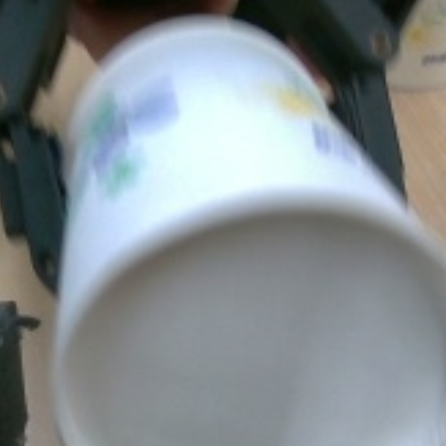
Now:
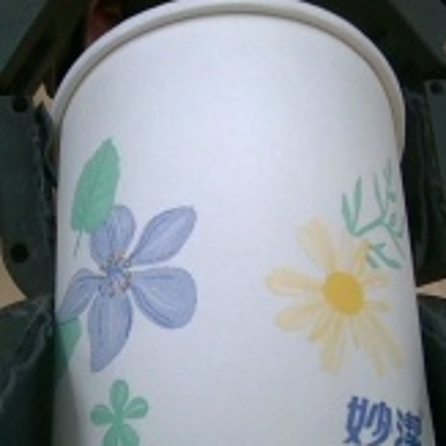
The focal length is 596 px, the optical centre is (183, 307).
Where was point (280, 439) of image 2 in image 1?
moved
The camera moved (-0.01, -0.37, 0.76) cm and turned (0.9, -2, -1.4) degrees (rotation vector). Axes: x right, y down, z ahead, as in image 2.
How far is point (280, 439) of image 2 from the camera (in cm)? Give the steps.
In image 1: it moved, so can't triangulate
Depth: about 6.7 cm
